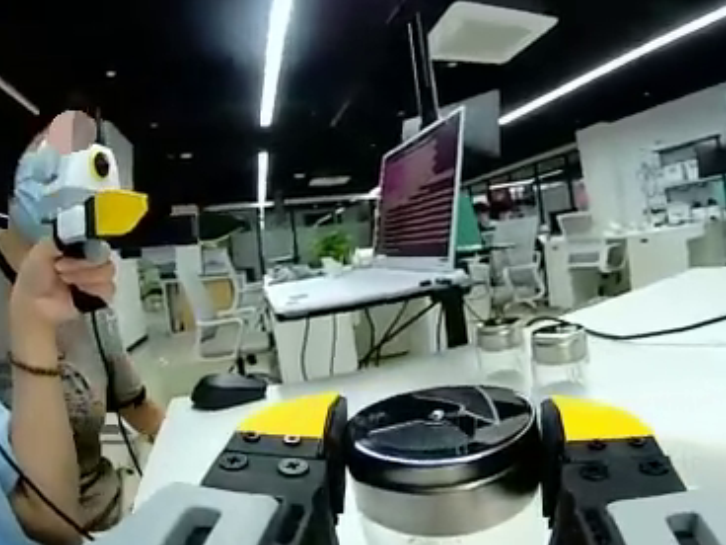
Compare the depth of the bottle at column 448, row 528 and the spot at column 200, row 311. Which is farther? The spot at column 200, row 311.
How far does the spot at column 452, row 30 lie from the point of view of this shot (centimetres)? Roughly 273.2 cm.
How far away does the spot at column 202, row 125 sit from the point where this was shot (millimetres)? Roughly 4501 mm.
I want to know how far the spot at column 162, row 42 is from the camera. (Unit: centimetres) Roughly 274.0 cm.
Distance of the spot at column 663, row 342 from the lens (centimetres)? Roughly 41.9 cm.
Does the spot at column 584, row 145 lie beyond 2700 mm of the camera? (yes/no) Yes.
